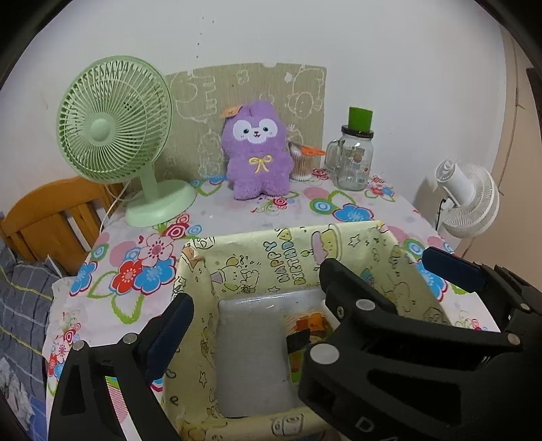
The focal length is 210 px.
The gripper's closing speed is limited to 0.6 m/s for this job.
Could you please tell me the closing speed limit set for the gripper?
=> 0.6 m/s
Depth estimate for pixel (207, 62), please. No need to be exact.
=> 32 cm.
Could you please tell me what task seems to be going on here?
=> Possibly picking or placing a packet
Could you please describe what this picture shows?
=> A black gripper reaches over an open, cartoon-printed box on a floral-covered table, with a plush toy, a clear jar and two fans around it.
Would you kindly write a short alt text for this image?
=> Black gripper over an open patterned box on a flowery tablecloth.
